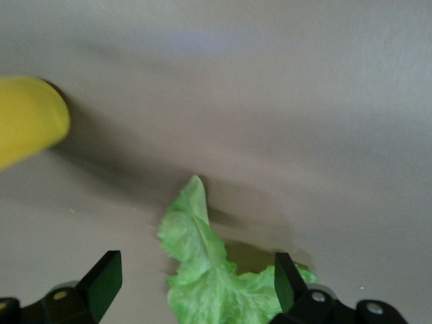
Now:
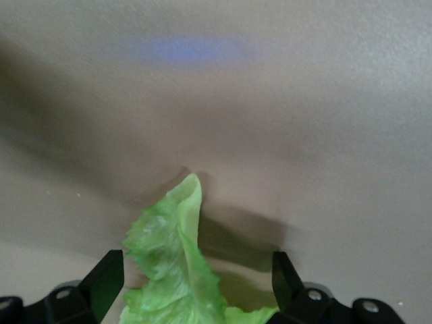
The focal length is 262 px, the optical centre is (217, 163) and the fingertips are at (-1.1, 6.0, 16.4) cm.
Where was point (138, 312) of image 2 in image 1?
[177, 288]
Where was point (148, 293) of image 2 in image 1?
[181, 272]
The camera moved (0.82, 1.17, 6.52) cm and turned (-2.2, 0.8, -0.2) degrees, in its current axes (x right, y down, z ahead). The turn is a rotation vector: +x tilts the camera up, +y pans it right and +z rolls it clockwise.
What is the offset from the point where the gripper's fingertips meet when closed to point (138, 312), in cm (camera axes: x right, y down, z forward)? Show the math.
In image 1: (177, 288)
Lens distortion: small
Corrected for the turn = (177, 288) rotated by (2.2, -0.8, 0.2) degrees = (174, 276)
Shift in x = 174 - 138 = 36 px
Pixels from centre = 174 - 217 = -43 px
Depth = (focal length × move right - pixels from centre × move ahead) / shift = (262 × 0.82 - (-43) × 6.52) / 36 = (214.84 - (-280.36)) / 36 = 495.2 / 36 = 13.8 cm
Right of the camera ≈ -4.2 cm
Down from the camera ≈ 8.0 cm
From the fingertips = (right, down, depth) - fingertips = (-4.2, 8.0, 13.8) - (-1.1, 6.0, 16.4) = (-3.1, 2.0, -2.6) cm
Is that point where the fingertips would close? maybe
